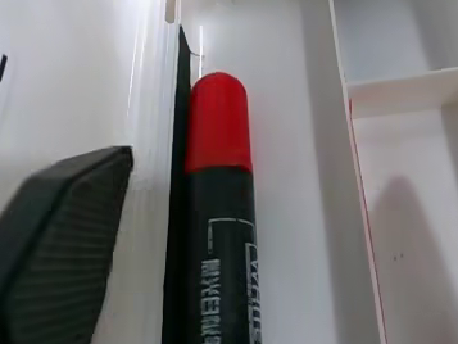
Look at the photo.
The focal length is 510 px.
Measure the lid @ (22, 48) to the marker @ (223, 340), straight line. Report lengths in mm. 74 mm
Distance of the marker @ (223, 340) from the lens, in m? 0.103 m
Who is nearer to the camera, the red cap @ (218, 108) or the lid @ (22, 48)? the lid
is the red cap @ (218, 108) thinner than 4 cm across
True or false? true
